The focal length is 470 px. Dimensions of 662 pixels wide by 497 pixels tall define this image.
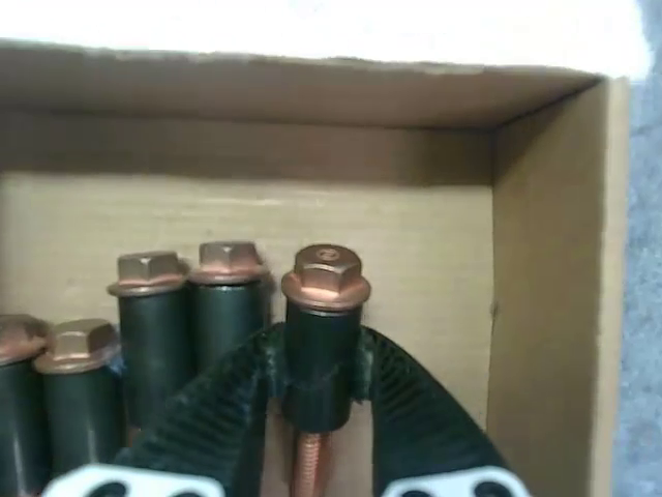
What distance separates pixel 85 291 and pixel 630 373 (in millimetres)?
164

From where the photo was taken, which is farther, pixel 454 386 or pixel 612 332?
pixel 454 386

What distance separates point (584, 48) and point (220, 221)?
0.388 ft

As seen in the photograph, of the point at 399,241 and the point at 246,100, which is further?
the point at 399,241

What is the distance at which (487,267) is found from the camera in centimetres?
13.7

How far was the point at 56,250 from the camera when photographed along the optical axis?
130mm

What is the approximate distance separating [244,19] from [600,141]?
0.099m

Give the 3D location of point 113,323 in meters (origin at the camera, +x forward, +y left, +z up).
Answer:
(0.132, 0.065, -0.021)

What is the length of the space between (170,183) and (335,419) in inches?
3.07

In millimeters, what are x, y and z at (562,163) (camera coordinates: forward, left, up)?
(102, -48, 19)

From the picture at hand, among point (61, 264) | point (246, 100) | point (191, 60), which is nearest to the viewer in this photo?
point (191, 60)

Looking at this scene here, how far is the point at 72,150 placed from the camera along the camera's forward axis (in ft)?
0.425

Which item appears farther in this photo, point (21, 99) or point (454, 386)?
point (454, 386)

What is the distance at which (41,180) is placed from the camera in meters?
0.129

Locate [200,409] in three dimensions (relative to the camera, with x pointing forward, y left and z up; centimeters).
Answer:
(9.0, 2.7, -3.1)

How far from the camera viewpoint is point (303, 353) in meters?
0.106

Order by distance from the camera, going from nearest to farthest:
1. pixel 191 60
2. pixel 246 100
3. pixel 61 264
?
pixel 191 60
pixel 246 100
pixel 61 264

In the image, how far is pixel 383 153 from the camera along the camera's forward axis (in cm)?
13.4

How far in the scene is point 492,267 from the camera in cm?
13.7

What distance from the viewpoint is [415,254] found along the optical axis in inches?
5.36

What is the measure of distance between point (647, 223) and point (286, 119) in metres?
0.112

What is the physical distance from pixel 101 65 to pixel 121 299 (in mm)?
54

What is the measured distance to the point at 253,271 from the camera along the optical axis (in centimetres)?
11.6
